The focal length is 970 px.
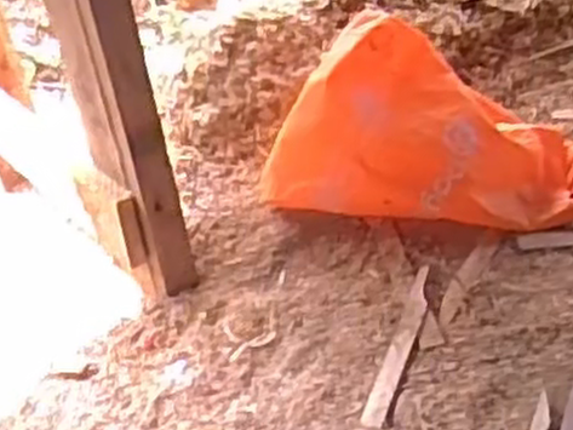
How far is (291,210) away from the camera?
3.827 ft

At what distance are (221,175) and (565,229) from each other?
43.3 cm

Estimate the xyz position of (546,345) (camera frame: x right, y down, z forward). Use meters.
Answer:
(0.278, 0.140, 1.011)

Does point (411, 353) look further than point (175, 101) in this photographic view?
No

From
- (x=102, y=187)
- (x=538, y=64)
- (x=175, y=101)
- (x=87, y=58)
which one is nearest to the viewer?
(x=87, y=58)

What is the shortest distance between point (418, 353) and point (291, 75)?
45.0 centimetres

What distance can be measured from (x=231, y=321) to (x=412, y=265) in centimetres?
21.8

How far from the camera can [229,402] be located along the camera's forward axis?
1.00 metres

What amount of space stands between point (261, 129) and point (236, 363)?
1.116 feet

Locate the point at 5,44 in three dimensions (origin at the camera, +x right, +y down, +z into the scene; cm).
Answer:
(-40.4, -24.7, 145.6)

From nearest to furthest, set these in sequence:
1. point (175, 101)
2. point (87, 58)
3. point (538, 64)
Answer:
point (87, 58) < point (175, 101) < point (538, 64)

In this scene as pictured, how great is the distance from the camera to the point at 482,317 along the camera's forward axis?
105.2cm

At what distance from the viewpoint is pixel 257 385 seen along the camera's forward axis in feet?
3.32

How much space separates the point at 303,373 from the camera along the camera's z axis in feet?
3.31

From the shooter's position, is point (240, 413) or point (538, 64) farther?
point (538, 64)

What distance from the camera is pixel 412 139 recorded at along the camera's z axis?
1.15 meters

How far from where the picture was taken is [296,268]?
3.684ft

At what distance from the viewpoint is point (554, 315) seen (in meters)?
1.04

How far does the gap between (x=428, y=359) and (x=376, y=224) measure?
0.752 feet

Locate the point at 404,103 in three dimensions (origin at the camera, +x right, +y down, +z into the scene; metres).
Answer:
(0.142, -0.134, 1.161)

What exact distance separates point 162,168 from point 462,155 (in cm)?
35.9

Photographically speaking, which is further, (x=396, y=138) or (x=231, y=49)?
(x=231, y=49)

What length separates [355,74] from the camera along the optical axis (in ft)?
3.78
